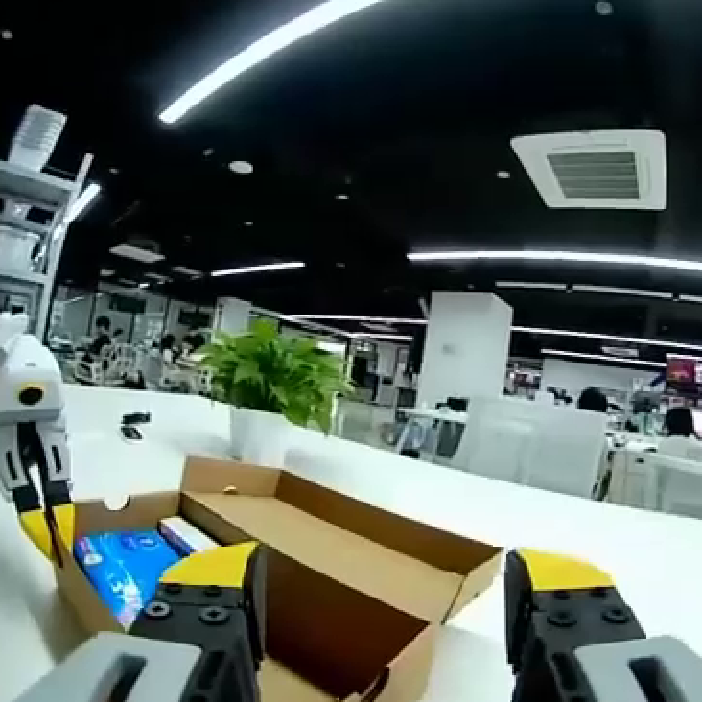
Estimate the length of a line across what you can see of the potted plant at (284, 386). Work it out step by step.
Real size: about 26.7 cm
Edges: (233, 406), (341, 366)
Size in pixels = sqrt((341 - 233)^2 + (406 - 366)^2) = 115 px
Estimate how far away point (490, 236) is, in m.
3.667
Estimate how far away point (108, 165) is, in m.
3.042
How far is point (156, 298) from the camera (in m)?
5.215
